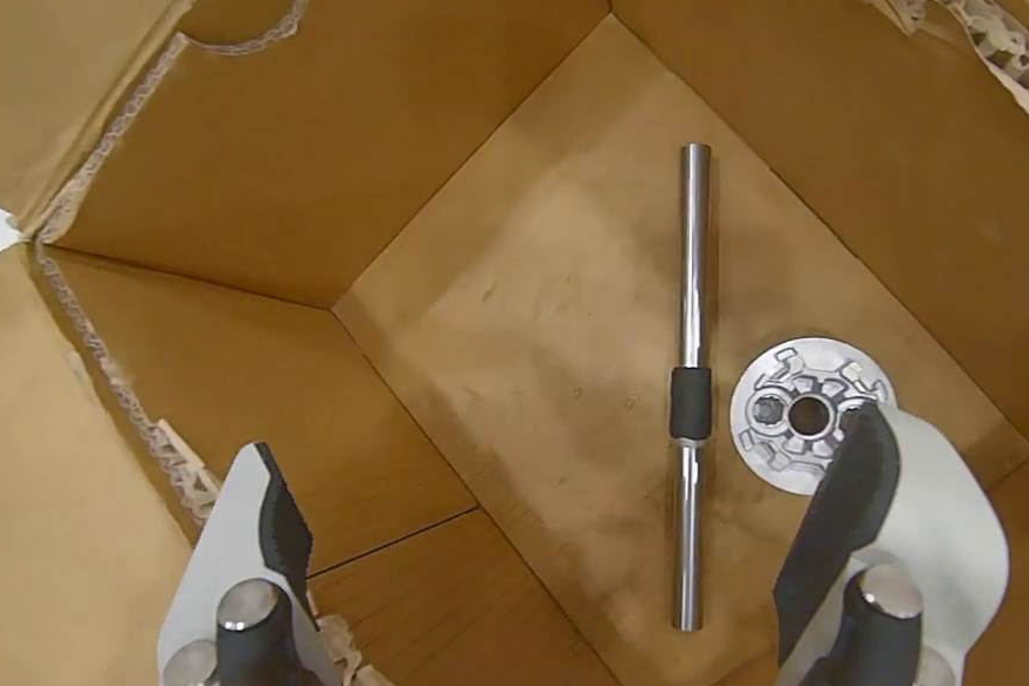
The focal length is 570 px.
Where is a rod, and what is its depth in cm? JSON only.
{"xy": [687, 377], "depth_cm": 25.8}
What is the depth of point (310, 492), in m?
0.21
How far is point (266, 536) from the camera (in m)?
0.10
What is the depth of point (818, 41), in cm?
15.6
